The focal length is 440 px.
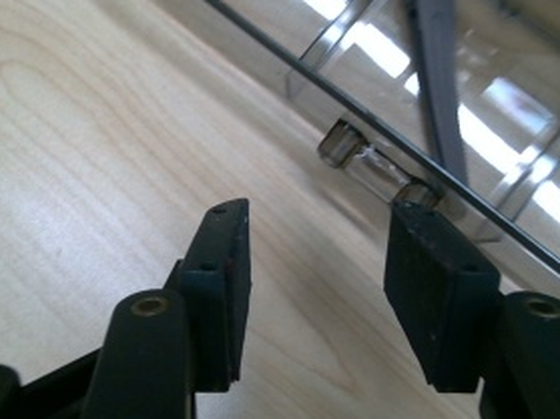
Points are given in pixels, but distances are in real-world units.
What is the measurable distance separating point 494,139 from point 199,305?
0.355 feet

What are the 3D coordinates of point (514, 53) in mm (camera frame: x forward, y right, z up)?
(139, 75, 50)

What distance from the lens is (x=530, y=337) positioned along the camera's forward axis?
0.06 m

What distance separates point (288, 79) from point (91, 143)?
0.07 meters

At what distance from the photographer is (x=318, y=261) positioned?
0.435 ft

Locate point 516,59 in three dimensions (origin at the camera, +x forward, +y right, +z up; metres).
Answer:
(0.138, 0.075, 0.048)

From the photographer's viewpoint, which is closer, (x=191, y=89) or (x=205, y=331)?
(x=205, y=331)

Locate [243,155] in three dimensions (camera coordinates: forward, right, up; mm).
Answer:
(138, -11, 17)

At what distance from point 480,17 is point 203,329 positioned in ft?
0.43

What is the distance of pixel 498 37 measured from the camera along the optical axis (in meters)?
0.14

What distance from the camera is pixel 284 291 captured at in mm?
132

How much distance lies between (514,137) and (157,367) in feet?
0.41

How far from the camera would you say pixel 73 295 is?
0.13 metres

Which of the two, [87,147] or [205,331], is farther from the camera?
[87,147]

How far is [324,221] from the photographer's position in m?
0.13

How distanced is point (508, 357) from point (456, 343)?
1.1 centimetres

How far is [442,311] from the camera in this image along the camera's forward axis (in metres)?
0.07

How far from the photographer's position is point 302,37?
14.2cm

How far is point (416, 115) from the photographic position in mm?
137

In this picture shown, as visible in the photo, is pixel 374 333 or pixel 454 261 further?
pixel 374 333

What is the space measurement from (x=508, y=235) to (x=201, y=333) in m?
0.10
